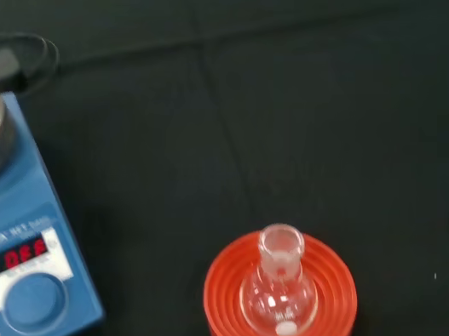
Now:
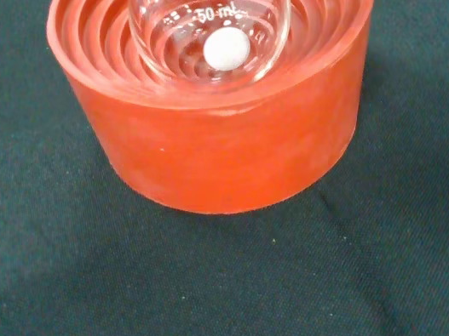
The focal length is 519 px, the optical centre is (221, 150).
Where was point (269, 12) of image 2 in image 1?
[307, 310]
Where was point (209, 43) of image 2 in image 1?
[279, 327]
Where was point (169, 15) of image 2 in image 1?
[261, 307]
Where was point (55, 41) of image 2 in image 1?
[208, 311]
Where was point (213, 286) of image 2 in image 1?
out of view
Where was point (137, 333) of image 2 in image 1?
out of view
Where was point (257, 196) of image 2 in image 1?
out of view
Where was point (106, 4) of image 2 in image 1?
[228, 281]
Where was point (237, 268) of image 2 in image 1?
out of view
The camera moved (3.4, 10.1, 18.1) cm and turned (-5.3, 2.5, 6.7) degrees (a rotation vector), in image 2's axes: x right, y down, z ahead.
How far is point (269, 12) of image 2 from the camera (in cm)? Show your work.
In image 1: (307, 310)
Lens distortion: small
Corrected for the turn = (307, 310) rotated by (5.3, -2.5, -6.7) degrees = (297, 249)
Shift in y = 249 - 12 = 237 px
Pixels from centre = 249 - 150 = 99 px
Depth = (focal length · move down - pixels from centre · move ahead) / shift = (519 · 10.1 - 99 · 18.1) / 237 = (5241.9 - 1791.9) / 237 = 3450 / 237 = 14.6 cm
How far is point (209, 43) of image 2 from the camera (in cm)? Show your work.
In image 1: (279, 327)
Lens distortion: small
Corrected for the turn = (279, 327) rotated by (5.3, -2.5, -6.7) degrees = (272, 268)
Shift in y = 268 - 43 = 225 px
Pixels from centre = 268 - 150 = 118 px
Depth = (focal length · move down - pixels from centre · move ahead) / shift = (519 · 10.1 - 118 · 18.1) / 225 = (5241.9 - 2135.8) / 225 = 3106.1 / 225 = 13.8 cm
